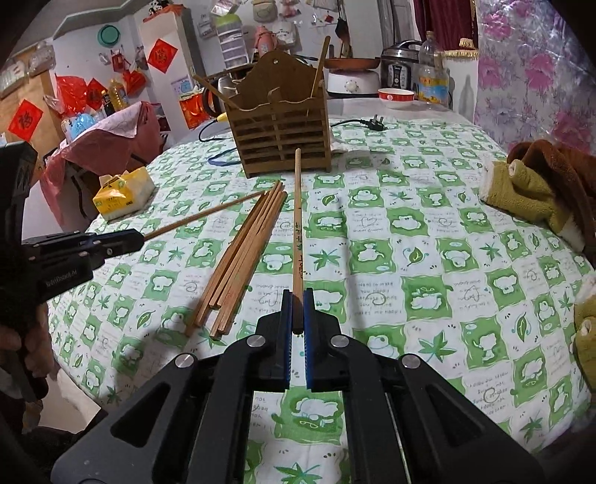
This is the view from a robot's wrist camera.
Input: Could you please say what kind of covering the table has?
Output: The table has a white and green patterned tablecloth.
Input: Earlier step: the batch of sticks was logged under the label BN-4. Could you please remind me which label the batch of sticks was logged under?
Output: The batch of sticks was logged under the label BN-4.
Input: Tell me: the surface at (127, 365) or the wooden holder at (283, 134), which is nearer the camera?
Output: surface at (127, 365)
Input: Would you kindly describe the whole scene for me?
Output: A black gripper is holding a wooden stick over a table, and another black gripper at the left holds a similar stick. More sticks lie in a pile near a slatted brown basket, with a bottle and kitchen appliances further back. Red decorations hang on the walls behind the table.
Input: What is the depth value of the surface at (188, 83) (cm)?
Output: 179
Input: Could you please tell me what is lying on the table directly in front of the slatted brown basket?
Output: A bunch of wooden chopsticks
